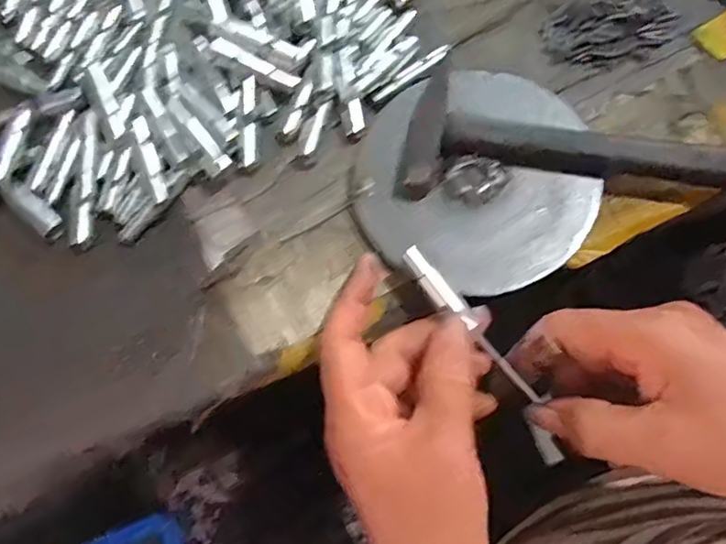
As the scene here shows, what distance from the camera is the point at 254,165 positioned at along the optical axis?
343mm

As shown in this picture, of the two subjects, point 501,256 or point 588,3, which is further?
point 588,3

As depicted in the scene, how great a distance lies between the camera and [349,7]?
0.35 metres

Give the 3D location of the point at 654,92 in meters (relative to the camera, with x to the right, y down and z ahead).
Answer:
(0.163, -0.101, 0.337)

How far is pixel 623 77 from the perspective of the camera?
0.34 meters

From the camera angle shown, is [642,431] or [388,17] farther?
[388,17]

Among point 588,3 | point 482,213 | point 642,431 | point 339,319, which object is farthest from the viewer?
point 588,3

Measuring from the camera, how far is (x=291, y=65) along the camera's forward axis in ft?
1.12

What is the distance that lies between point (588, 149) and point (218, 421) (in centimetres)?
32.8

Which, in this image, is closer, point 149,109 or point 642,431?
point 642,431

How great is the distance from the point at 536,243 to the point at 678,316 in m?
0.08

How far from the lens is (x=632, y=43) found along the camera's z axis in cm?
34.3

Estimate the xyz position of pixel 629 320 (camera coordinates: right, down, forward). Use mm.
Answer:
(114, 21, 258)

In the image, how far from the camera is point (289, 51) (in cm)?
34.4

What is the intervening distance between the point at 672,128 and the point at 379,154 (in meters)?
0.16

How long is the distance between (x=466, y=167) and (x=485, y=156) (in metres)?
0.01

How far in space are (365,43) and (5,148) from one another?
0.697ft

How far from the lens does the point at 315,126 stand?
33.7 cm

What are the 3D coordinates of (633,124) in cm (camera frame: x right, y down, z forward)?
(14.9, -8.1, 33.0)

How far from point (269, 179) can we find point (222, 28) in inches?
3.45

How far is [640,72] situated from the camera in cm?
34.0

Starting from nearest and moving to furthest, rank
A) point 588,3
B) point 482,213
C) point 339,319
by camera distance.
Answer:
point 339,319 → point 482,213 → point 588,3

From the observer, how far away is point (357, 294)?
0.952ft
